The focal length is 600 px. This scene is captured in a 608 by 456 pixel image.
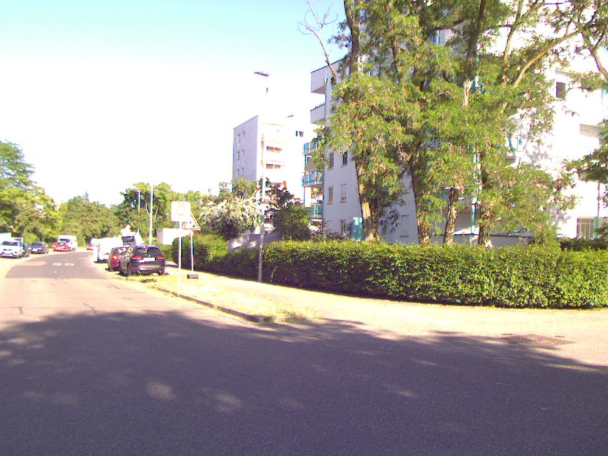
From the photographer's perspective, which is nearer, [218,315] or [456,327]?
[456,327]

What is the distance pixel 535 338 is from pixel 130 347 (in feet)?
23.3

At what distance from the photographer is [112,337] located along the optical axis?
9.65 m

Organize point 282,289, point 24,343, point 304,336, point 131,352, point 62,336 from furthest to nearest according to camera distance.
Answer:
point 282,289 → point 304,336 → point 62,336 → point 24,343 → point 131,352

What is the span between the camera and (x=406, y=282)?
56.0 ft

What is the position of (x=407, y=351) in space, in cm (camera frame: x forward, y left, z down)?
(937, -161, 186)

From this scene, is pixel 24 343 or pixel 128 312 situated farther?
pixel 128 312

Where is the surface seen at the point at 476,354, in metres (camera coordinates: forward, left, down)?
(9.36, -2.68, 1.90)

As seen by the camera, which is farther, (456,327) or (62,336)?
(456,327)

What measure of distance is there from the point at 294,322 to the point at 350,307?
2.67 meters

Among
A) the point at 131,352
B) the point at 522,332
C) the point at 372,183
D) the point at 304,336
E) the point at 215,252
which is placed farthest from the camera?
the point at 215,252

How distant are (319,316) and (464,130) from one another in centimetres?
917

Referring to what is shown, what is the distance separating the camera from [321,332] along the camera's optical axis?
37.3 ft

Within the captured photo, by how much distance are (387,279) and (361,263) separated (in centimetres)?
127

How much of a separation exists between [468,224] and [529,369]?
26322 mm

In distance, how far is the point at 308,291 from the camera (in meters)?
18.7

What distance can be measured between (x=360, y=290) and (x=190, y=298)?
17.6ft

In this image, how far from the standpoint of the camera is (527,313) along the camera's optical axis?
14454 mm

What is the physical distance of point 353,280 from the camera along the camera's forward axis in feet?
62.7

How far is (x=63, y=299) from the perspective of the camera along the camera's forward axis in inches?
619

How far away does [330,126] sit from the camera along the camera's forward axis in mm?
20810

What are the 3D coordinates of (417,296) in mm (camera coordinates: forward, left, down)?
(17428, -3276, 1909)

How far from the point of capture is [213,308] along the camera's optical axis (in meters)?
15.3
